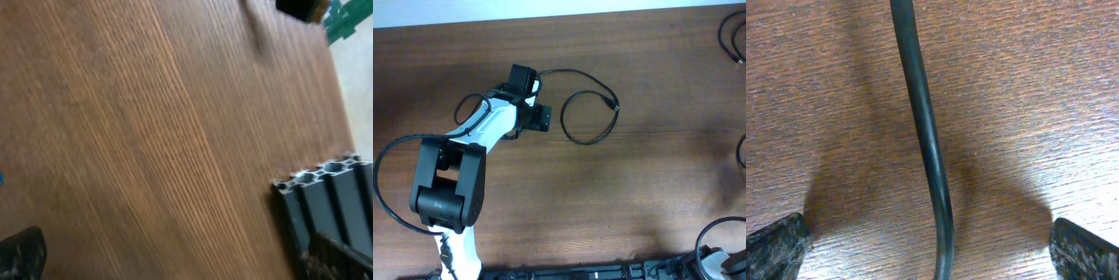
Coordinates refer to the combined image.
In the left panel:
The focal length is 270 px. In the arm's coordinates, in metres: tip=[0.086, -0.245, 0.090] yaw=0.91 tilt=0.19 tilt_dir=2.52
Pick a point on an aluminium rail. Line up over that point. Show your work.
Aluminium rail: pixel (329, 199)
Going straight down, the gripper lands at: (179, 163)
Offset right in the picture ≈ 0.098 m
Offset up in the picture ≈ -0.017 m
Picture right, in the arm's axes = (cos(yaw), sin(yaw)) = (cos(0.91), sin(0.91)) = (0.614, 0.790)
Picture up, in the arm's axes = (-sin(yaw), cos(yaw)) = (-0.790, 0.614)
Move = offset right * picture right + offset up * picture up = 0.098 * (0.614, 0.790) + (-0.017) * (-0.790, 0.614) = (0.074, 0.067) m
Goal = tip + move = (0.086, -0.245) + (0.074, 0.067) = (0.160, -0.178) m
Distance to move = sqrt(0.074^2 + 0.067^2) = 0.100 m
Lined up before the move (within 0.02 m)? 0.100 >= 0.02, so no
